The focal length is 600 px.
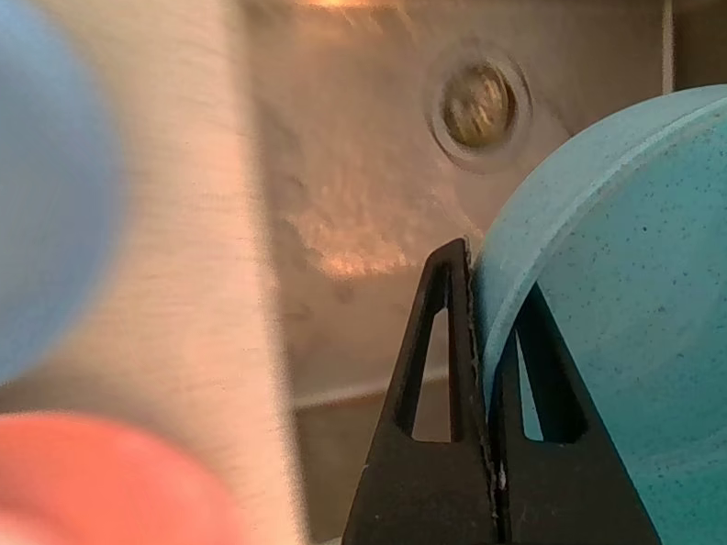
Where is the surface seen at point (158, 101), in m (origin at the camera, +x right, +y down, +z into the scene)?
(-0.099, -0.084, 0.305)

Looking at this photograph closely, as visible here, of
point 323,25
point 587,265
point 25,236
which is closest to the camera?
point 587,265

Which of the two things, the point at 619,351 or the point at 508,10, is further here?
the point at 508,10

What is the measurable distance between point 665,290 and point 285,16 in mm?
453

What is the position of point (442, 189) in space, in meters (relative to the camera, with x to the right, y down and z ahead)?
(0.081, -0.082, 0.594)

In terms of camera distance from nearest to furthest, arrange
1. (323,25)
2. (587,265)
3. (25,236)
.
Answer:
(587,265) < (25,236) < (323,25)

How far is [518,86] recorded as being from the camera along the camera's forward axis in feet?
1.969

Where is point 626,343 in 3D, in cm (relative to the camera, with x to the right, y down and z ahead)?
(7.1, 1.9, 15.4)

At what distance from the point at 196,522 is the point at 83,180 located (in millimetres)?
186

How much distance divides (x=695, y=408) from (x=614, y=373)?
0.024 meters

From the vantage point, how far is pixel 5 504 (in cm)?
30.2

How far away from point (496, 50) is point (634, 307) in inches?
19.51

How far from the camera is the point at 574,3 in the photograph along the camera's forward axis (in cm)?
59.1

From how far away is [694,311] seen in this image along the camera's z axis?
0.151 metres

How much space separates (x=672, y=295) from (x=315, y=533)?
289 mm

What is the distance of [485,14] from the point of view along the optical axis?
1.891 ft

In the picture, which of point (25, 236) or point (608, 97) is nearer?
point (25, 236)

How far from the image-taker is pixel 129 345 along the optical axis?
1.030 ft

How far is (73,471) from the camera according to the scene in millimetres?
311

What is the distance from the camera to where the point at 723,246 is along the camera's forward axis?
144 millimetres

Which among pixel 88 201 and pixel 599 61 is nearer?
pixel 88 201

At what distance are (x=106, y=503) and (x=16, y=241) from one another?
0.140 metres

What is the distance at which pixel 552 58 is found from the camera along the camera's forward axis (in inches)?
23.91
